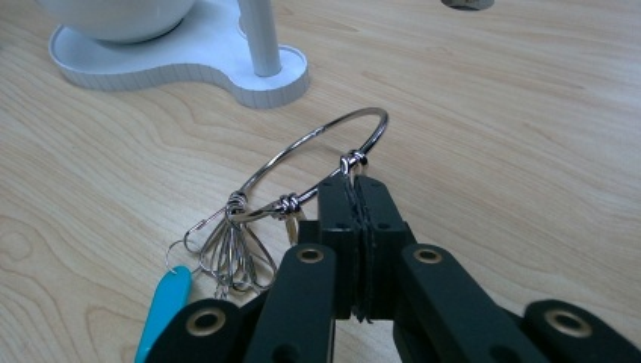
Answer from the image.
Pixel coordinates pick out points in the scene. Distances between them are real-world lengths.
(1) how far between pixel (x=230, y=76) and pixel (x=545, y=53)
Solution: It's about 24.0 centimeters.
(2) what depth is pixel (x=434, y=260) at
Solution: 6.9 centimeters from the camera.
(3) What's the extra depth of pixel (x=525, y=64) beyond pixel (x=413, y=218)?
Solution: About 7.6 centimeters further away.
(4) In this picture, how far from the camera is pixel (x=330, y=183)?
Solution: 11.2 centimeters from the camera.
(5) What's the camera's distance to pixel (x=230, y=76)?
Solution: I'd estimate 23.5 centimeters.
